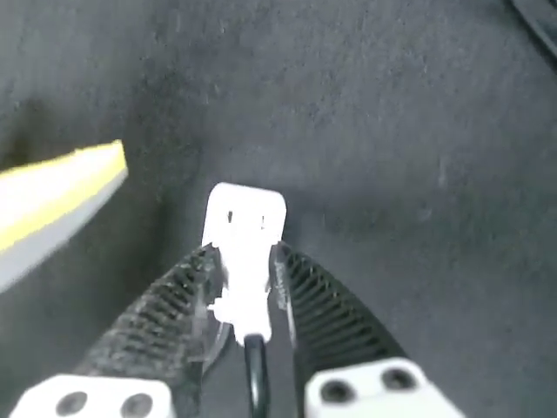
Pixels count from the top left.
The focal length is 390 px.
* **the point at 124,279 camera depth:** 177 mm
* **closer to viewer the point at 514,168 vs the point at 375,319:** the point at 375,319
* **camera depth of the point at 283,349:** 183 mm
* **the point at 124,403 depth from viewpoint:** 72 mm
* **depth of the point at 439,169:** 162 mm
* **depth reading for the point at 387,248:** 170 mm
